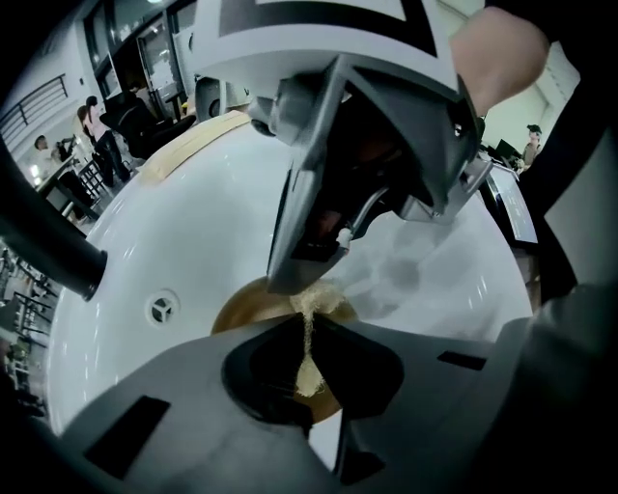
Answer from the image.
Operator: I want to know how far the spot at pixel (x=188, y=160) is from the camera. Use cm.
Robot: approximately 13.5 cm
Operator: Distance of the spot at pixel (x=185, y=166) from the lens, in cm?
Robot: approximately 13.0 cm
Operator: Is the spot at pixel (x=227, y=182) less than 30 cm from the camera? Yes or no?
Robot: yes
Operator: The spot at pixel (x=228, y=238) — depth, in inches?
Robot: approximately 4.9 in
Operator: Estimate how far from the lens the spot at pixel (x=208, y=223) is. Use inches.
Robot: approximately 4.8 in
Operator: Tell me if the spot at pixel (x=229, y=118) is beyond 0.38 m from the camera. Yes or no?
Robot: no
